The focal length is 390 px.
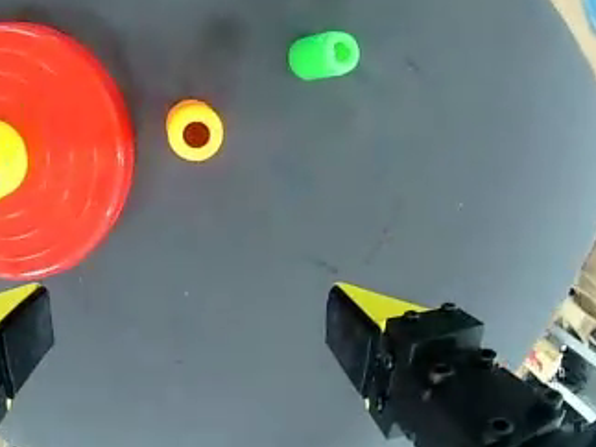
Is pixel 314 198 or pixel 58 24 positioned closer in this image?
pixel 58 24

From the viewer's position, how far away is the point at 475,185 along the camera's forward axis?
31.9 centimetres

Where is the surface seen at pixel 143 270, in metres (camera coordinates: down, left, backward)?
(0.035, 0.105, -0.254)

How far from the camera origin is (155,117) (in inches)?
8.74

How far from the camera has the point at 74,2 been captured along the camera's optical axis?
181 millimetres

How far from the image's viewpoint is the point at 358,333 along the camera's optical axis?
10.3 cm

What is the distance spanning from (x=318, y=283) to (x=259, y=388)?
111 millimetres

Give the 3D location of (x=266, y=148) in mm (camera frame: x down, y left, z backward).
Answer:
(-48, 20, -251)

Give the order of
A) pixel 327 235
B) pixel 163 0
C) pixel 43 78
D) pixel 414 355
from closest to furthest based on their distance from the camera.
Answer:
pixel 414 355 → pixel 43 78 → pixel 163 0 → pixel 327 235

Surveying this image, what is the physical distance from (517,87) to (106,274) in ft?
1.234

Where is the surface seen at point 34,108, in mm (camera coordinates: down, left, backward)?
(-62, 147, -176)

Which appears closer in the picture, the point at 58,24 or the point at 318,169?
the point at 58,24

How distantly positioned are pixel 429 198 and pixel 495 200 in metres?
0.085

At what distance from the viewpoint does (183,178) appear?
24.0 centimetres

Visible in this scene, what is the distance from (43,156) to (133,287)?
0.113 meters

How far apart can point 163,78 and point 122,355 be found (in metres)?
0.211

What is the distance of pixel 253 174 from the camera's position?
0.832 feet

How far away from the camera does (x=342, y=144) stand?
0.266m

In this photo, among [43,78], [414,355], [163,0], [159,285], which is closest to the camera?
[414,355]

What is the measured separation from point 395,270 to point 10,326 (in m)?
0.287

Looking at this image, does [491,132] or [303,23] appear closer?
[303,23]

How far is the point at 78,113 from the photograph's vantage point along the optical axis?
0.187 m

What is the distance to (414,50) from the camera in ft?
0.856
